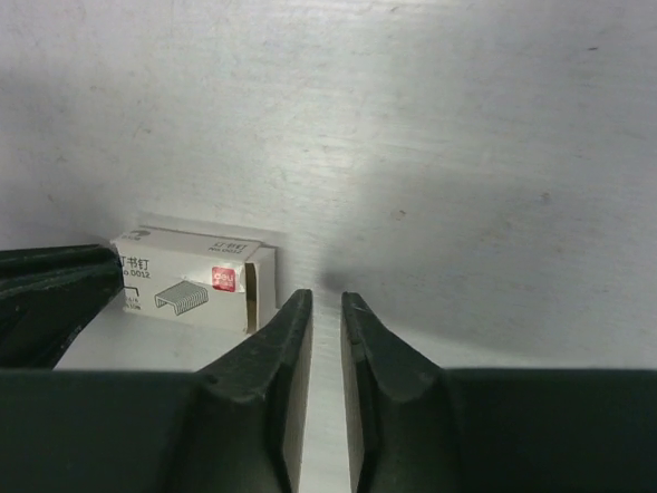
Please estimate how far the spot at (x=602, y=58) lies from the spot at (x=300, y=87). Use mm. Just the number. 81
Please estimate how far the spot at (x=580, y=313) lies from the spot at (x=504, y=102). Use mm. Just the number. 72
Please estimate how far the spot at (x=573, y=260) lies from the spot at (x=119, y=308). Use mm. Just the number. 180
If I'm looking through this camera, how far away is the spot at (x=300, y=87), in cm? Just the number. 13.2
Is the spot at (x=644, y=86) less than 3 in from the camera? No
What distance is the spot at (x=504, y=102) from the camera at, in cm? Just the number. 11.8
